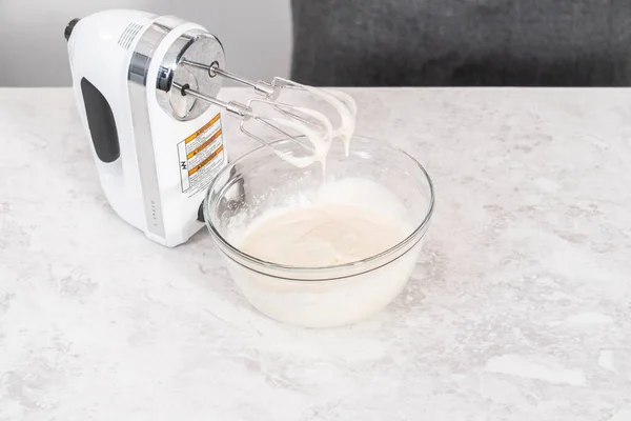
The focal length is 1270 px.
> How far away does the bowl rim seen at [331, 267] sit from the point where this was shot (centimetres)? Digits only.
110.2
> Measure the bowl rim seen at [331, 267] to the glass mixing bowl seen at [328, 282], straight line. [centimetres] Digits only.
2.1
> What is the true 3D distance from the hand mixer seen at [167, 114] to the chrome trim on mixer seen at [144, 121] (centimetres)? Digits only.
2.4
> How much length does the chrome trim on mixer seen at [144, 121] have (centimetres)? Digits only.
19.4
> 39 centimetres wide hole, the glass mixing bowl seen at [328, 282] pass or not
Yes.
